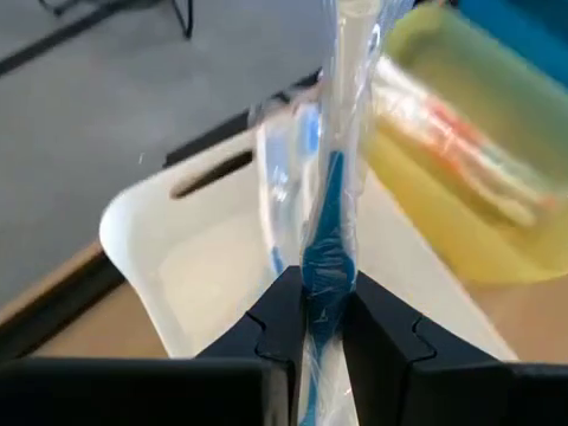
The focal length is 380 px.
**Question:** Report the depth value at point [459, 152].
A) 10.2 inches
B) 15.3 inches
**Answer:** A

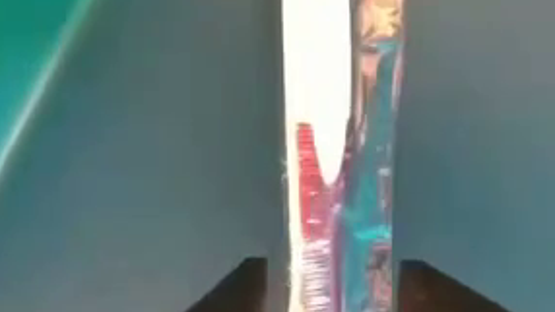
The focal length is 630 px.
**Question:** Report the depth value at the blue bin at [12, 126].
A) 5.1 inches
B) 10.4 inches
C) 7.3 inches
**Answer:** A

